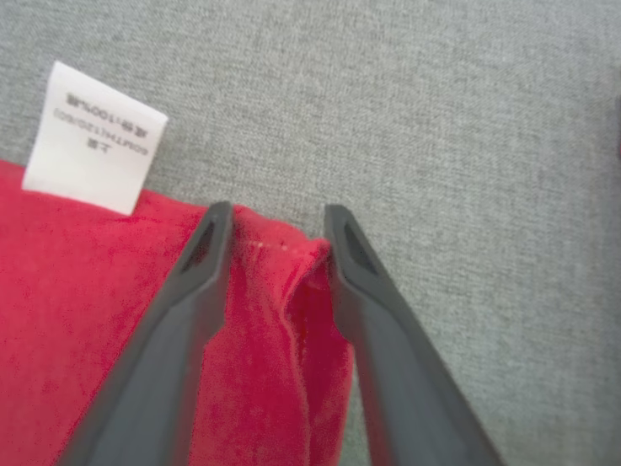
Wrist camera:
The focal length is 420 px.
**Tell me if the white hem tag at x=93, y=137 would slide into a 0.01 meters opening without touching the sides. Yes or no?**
no

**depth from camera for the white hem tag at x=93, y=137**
approx. 9.4 centimeters

